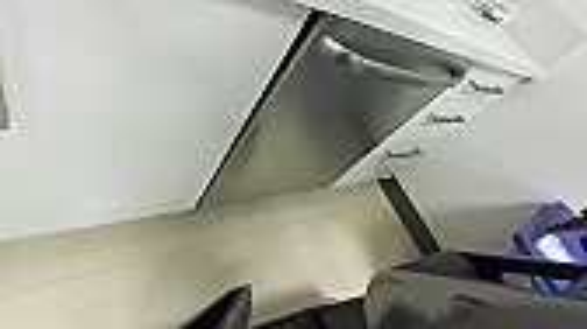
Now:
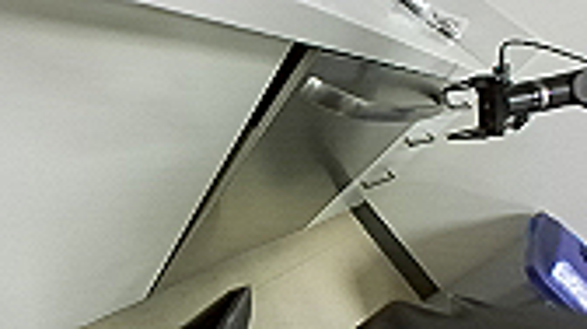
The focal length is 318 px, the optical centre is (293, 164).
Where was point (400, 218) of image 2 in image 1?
[423, 193]
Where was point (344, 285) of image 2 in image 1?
[358, 242]
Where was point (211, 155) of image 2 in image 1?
[249, 90]
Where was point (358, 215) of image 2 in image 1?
[384, 186]
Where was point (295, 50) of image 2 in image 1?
[313, 14]
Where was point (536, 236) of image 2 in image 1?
[540, 217]
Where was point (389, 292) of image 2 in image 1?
[401, 258]
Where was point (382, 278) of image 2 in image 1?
[397, 245]
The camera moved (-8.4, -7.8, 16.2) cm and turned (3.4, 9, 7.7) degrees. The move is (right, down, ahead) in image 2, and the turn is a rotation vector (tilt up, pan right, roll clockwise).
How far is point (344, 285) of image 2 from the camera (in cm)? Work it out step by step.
Match in image 1: (358, 242)
Lens distortion: small
With the camera's turn undone = (358, 242) rotated by (-3.4, -9, -7.7) degrees = (319, 254)
Parallax in y = 254 - 285 = -31 px
Pixels from centre = 254 - 164 = 90 px
Depth = (focal length * move down - pixels from centre * move ahead) / parallax = (318 * (-7.8) - 90 * 16.2) / (-31) = (-2480.4 - 1458) / (-31) = -3938.4 / (-31) = 127.0 cm
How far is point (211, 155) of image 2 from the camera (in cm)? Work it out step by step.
Match in image 1: (249, 90)
Lens distortion: small
With the camera's turn undone = (249, 90) rotated by (-3.4, -9, -7.7) degrees = (189, 117)
Parallax in y = 117 - 155 = -38 px
Pixels from centre = 117 - 164 = -47 px
Depth = (focal length * move down - pixels from centre * move ahead) / parallax = (318 * (-7.8) - (-47) * 16.2) / (-38) = (-2480.4 - (-761.4)) / (-38) = -1719 / (-38) = 45.2 cm
